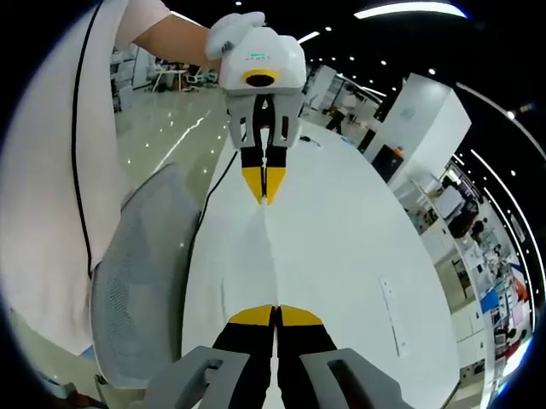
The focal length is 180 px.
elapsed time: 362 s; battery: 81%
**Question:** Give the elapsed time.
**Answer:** 362 s

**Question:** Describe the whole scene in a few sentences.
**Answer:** A fisheye view looks along a white tabletop, with a gripper with yellow-tipped jaws at the bottom edge and a gloved hand holding another white, yellow-tipped gripper at the far side. A grey mesh chair stands beside the table, and a narrow white strip lies on the table's right side. Behind it is a large indoor space with a shiny floor, cluttered shelves and bright lights on a dark ceiling.

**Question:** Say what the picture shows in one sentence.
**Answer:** A white table in a large, brightly lit room is seen through a fisheye lens, with a yellow-tipped gripper in the foreground and a similar one held by a gloved hand opposite.

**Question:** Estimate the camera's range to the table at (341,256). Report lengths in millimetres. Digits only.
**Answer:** 528

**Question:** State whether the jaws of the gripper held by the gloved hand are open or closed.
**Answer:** Closed or nearly closed

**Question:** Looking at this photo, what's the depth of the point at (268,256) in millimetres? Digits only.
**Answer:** 444

